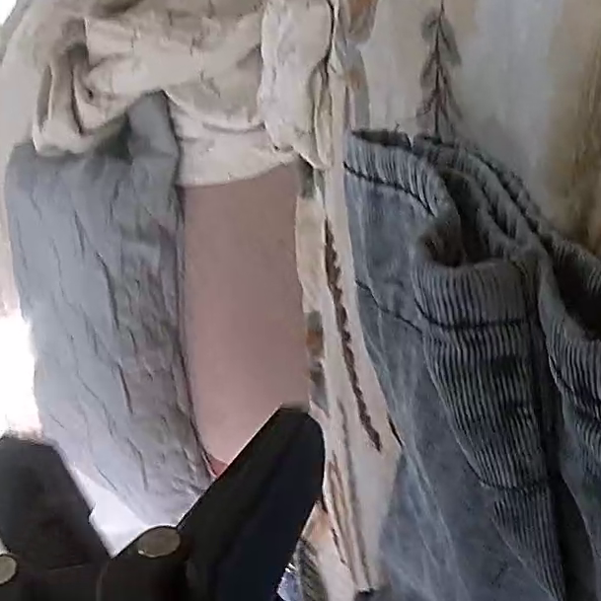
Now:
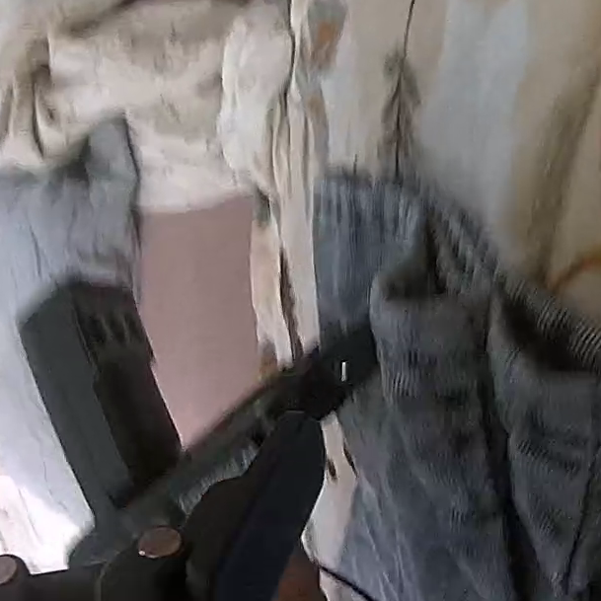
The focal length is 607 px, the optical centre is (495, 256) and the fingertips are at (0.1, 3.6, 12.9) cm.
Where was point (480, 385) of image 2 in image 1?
[530, 350]
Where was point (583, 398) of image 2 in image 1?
out of view
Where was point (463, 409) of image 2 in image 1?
[511, 376]
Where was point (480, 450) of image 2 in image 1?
[528, 420]
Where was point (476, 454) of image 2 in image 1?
[524, 424]
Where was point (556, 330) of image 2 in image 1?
out of view
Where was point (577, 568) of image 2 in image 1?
out of view
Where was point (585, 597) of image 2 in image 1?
out of view
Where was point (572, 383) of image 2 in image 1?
out of view
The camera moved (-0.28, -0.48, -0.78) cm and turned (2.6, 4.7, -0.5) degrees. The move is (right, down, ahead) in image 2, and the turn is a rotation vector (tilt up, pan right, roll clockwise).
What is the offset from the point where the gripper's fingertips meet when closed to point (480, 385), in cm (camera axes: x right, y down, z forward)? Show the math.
In image 1: (530, 350)
Lens distortion: too large to triangulate
Depth by eye: about 16.2 cm
Right of the camera = (x - centre x) * depth / focal length = (480 - 495) * 16.2 / 607 = -0.4 cm
Down from the camera = (y - centre y) * depth / focal length = (385 - 256) * 16.2 / 607 = 3.4 cm
Offset = (right, down, depth) - fingertips = (-0.4, 3.4, 16.2) - (0.1, 3.6, 12.9) = (-0.5, -0.2, 3.3) cm
Between the fingers? no
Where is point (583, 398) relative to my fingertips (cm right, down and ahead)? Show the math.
In image 1: out of view, so can't triangulate
Depth by eye: about 12.9 cm
Right of the camera = (x - centre x) * depth / focal length = (583 - 495) * 12.9 / 607 = 1.9 cm
Down from the camera = (y - centre y) * depth / focal length = (398 - 256) * 12.9 / 607 = 3.0 cm
Offset = (right, down, depth) - fingertips = (1.9, 3.0, 12.9) - (0.1, 3.6, 12.9) = (1.8, -0.6, 0.0) cm
Between the fingers? yes
